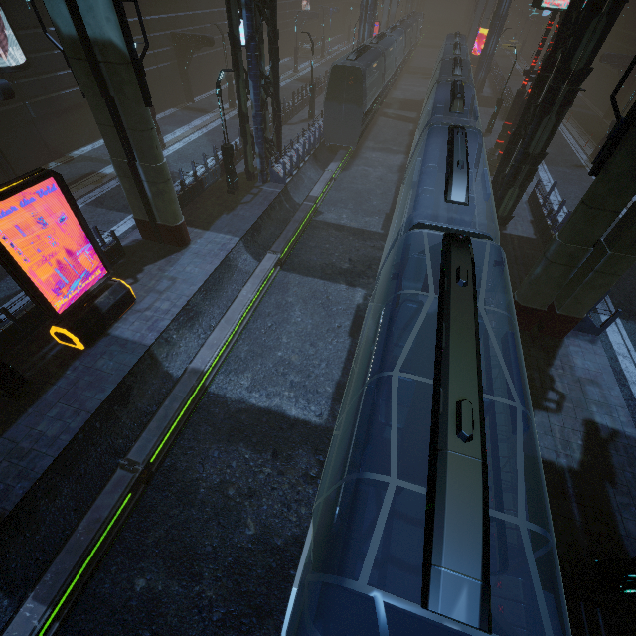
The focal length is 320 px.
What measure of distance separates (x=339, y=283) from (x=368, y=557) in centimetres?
1236

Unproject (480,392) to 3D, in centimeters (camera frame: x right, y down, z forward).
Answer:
(208, 95, 407)

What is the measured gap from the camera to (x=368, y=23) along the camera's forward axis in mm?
34906

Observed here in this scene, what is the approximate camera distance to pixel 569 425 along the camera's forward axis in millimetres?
9273

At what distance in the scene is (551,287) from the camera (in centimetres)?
1018

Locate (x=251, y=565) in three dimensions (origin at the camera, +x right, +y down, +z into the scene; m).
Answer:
(-1.59, 5.97, 7.66)

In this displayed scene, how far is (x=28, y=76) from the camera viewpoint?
17812mm

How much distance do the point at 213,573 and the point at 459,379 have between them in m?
7.61

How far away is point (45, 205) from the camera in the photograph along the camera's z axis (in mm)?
16359

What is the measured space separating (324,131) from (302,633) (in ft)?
85.2

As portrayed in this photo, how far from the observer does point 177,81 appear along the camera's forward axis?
28328 millimetres

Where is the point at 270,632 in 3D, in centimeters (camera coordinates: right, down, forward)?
(-102, 683, 690)

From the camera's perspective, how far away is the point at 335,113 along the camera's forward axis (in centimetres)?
2212

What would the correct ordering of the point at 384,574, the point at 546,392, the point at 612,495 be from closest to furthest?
the point at 384,574 < the point at 612,495 < the point at 546,392

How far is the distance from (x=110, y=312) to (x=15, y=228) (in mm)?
9039

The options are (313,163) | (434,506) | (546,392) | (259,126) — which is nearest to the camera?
(434,506)

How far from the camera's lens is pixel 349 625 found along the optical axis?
14.5ft

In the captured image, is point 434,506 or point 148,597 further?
point 148,597

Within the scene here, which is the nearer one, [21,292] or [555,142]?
[21,292]

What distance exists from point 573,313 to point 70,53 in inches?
705

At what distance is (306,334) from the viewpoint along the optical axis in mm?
12641

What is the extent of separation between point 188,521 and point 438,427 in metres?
7.64

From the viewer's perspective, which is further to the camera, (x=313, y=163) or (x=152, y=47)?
(x=152, y=47)
